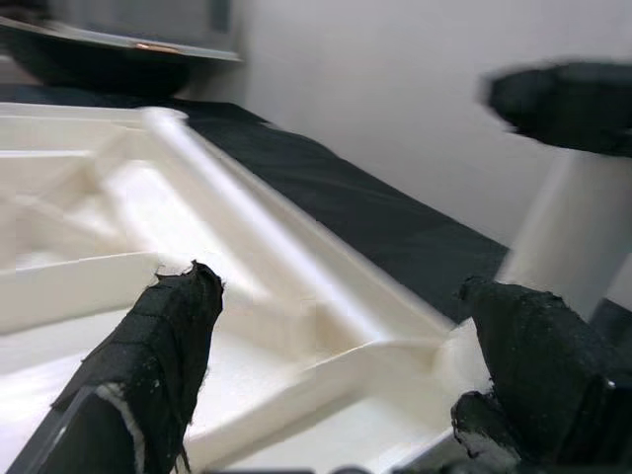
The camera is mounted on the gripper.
the point at column 198, row 68 camera depth (millimeters): 830
the point at column 153, row 391 depth estimate (millimeters): 65
the point at column 20, row 230 minus the point at column 159, row 291 depth (millimeters): 165
less depth (the point at column 170, row 348 vs the point at column 371, row 408): point at column 170, row 348
the point at column 18, row 227 camera distance (millimeters): 249
